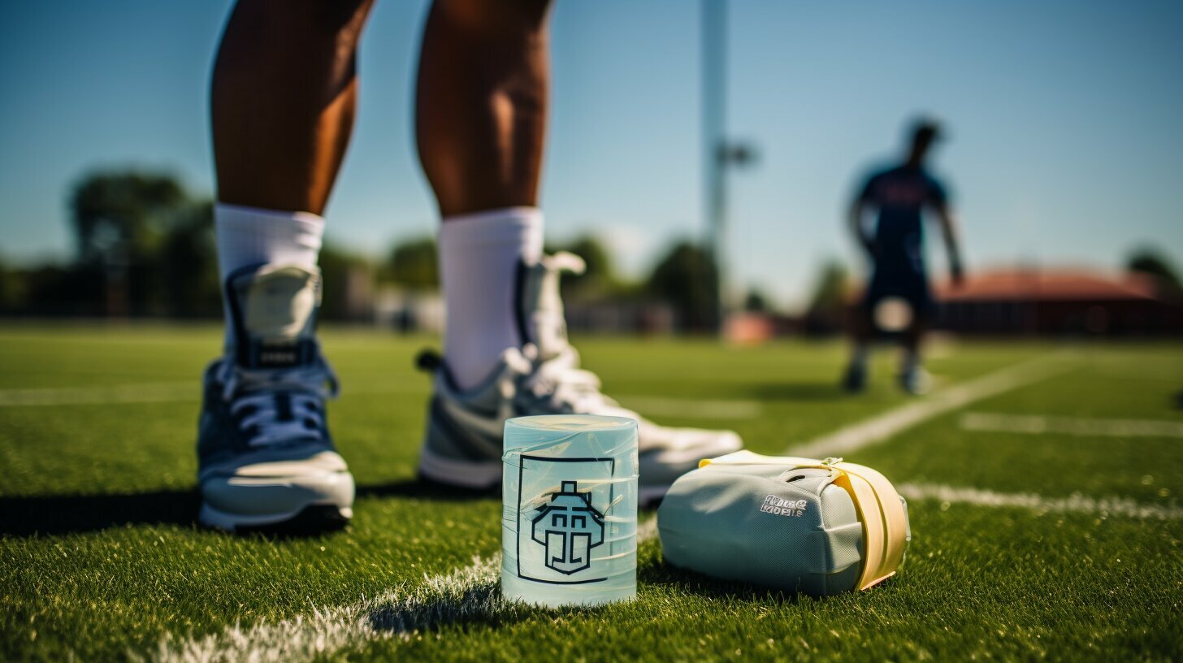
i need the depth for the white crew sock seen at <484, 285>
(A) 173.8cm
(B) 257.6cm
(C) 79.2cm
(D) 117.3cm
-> (C)
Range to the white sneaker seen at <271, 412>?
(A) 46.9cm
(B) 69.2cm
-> (B)
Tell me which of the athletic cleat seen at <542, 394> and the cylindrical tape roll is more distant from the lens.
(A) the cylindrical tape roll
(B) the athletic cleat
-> (B)
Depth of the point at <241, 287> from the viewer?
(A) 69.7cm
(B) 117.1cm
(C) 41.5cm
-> (A)
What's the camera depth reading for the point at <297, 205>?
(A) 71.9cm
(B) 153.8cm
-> (A)
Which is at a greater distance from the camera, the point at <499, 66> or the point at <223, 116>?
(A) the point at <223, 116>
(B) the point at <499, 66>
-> (B)
